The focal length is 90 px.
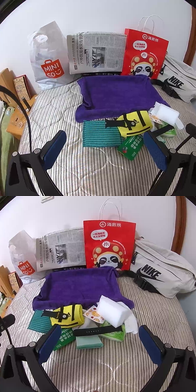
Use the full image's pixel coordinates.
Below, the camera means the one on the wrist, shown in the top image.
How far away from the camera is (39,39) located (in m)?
0.232

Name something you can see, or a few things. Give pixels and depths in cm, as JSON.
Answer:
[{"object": "purple towel", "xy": [115, 93], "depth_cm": 39.6}]

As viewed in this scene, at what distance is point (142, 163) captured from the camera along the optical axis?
19.1 cm

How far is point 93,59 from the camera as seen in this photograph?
41.4 cm

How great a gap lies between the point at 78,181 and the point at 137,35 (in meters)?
0.578

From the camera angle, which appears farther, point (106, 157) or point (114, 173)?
point (106, 157)

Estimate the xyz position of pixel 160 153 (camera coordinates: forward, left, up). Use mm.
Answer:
(57, -55, -49)

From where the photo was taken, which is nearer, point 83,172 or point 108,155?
point 83,172

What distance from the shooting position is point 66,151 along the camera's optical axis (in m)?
0.228

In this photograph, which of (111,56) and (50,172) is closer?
(50,172)

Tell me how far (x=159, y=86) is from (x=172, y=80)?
93mm

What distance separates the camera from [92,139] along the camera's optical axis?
23.8 cm

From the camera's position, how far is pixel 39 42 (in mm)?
239

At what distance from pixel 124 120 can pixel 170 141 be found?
0.644 ft

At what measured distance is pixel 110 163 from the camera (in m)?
0.201

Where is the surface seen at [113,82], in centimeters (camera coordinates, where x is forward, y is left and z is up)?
(44.8, -7.6, 7.5)

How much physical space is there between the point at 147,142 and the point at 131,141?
0.171m

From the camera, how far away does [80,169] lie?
0.189 meters
